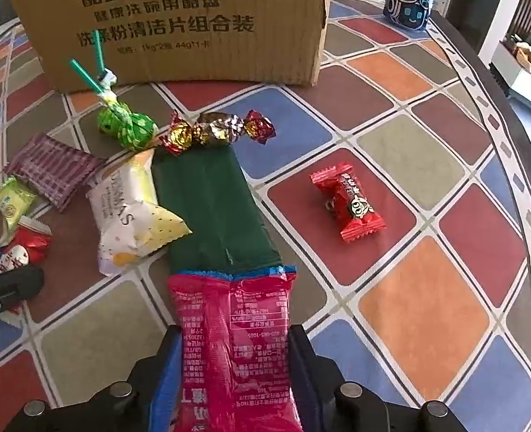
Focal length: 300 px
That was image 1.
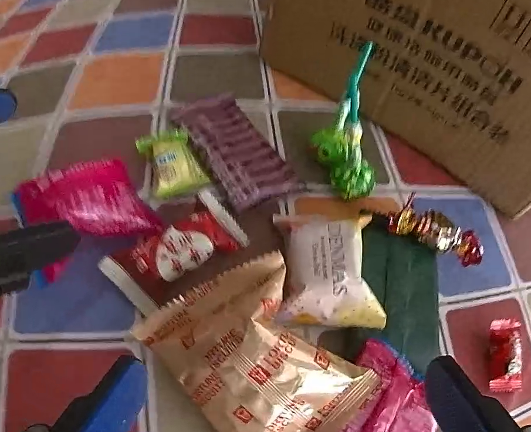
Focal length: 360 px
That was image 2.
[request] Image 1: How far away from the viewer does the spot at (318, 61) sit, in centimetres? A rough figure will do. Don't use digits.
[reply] Nineteen centimetres.
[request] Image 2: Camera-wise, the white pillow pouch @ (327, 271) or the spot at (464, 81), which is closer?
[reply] The white pillow pouch @ (327, 271).
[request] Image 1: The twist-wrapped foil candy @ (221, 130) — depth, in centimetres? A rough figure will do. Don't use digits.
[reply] Fifteen centimetres.
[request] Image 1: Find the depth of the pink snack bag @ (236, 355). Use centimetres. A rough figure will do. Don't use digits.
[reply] Ten centimetres.
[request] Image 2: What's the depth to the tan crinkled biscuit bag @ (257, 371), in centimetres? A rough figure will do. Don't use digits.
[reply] Twelve centimetres.
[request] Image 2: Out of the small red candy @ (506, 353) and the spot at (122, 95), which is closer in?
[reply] The small red candy @ (506, 353).
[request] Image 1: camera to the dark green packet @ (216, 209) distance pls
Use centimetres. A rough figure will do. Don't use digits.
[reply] Fifteen centimetres.
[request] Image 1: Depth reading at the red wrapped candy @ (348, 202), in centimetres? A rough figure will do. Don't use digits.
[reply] Fifteen centimetres.
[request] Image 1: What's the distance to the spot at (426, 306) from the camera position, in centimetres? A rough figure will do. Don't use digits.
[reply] Fourteen centimetres.
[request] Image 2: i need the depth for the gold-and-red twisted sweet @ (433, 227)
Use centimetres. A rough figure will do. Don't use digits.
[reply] Seventeen centimetres.
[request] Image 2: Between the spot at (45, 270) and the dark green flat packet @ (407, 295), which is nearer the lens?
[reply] The spot at (45, 270).
